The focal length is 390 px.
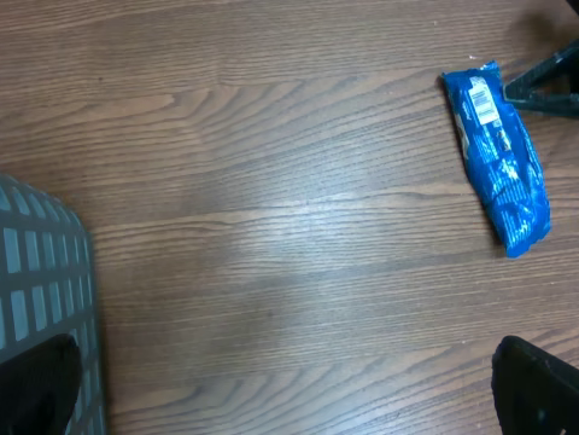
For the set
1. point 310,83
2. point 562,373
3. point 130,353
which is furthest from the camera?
point 310,83

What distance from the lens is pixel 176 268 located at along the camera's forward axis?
0.380 m

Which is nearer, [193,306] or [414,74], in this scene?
[193,306]

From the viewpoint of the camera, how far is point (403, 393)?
0.389 metres

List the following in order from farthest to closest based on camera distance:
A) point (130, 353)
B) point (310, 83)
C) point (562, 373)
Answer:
point (310, 83), point (130, 353), point (562, 373)

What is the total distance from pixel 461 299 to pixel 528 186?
127 millimetres

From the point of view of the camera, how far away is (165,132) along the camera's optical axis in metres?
0.387

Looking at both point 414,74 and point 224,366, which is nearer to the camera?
point 224,366

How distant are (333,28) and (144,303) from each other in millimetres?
338

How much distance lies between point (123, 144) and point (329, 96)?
0.213m

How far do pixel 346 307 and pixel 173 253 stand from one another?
17.9 cm

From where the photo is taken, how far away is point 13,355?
0.201 m

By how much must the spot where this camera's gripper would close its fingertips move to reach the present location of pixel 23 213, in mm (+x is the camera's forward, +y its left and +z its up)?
(139, 159, 37)

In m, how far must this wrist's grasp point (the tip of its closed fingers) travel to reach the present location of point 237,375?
0.311

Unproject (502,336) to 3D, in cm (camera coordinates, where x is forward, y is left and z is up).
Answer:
(40.0, -21.6, -12.1)

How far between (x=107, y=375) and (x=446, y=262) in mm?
352

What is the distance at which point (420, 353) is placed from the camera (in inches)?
15.45

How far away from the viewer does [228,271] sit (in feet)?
1.258

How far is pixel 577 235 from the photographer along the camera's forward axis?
16.24 inches

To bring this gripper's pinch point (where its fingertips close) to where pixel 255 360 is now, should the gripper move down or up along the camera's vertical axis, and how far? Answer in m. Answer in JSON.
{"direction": "down", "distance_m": 0.105}

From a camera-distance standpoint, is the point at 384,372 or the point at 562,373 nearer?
the point at 562,373

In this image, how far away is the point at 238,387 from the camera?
0.378 metres

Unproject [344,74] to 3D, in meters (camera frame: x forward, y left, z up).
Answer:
(0.405, -0.056, 0.147)

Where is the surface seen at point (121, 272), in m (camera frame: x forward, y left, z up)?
(0.376, 0.164, -0.053)

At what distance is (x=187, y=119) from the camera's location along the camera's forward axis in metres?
0.390

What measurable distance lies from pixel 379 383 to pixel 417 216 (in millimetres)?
171

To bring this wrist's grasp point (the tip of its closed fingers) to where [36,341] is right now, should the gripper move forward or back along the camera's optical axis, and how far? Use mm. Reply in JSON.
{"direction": "forward", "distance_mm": 132}
